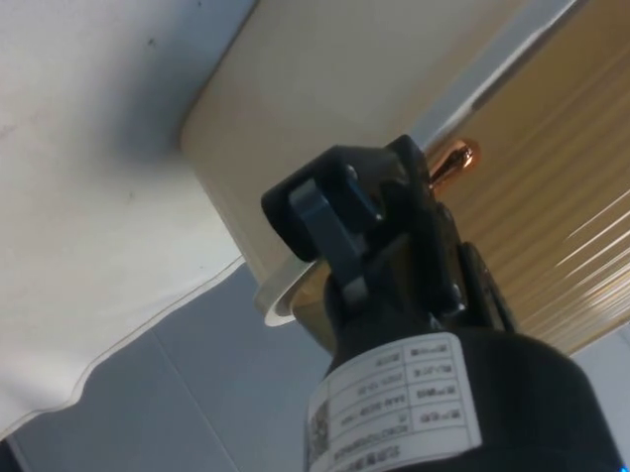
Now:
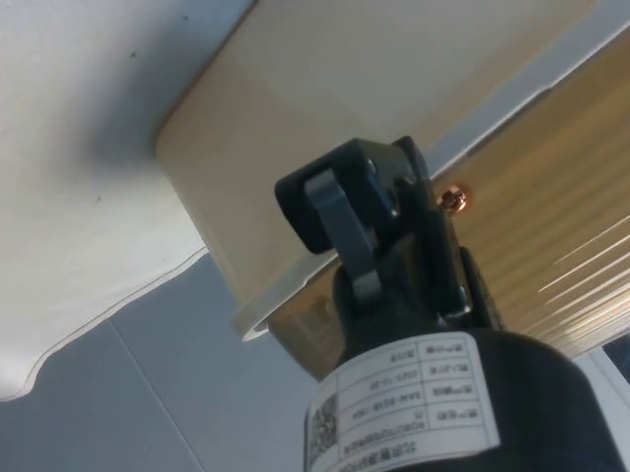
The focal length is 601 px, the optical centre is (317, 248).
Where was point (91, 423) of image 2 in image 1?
[148, 443]
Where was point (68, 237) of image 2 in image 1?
[103, 240]
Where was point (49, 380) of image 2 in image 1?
[108, 400]
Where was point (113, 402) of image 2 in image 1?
[169, 421]
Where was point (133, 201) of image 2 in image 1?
[164, 205]
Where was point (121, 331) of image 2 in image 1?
[176, 351]
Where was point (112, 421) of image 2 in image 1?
[168, 441]
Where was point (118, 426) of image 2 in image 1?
[174, 446]
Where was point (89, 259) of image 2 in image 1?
[126, 264]
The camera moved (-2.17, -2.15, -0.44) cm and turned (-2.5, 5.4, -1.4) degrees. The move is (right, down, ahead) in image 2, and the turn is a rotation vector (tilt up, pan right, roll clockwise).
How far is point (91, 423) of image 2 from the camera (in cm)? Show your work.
Match in image 1: (148, 443)
Lens distortion: small
Corrected for the turn = (148, 443) rotated by (2.5, -5.4, 1.4) degrees = (83, 415)
Parallax in x = 83 - 91 = -8 px, too small to triangulate
Estimated depth ~ 150.0 cm
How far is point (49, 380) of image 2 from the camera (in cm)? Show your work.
Match in image 1: (108, 400)
Lens distortion: small
Corrected for the turn = (108, 400) rotated by (2.5, -5.4, 1.4) degrees = (41, 372)
Parallax in x = 41 - 49 = -8 px, too small to triangulate
Estimated depth ~ 150.9 cm
